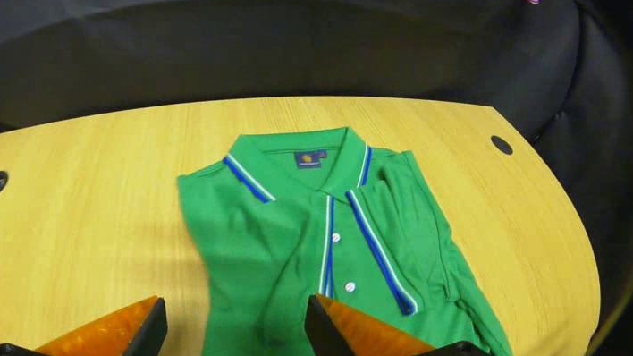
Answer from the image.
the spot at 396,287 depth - 22.8 centimetres.
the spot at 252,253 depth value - 23.2 centimetres.
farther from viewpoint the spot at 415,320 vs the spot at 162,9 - The spot at 162,9.
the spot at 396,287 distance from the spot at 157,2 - 44.3 centimetres.
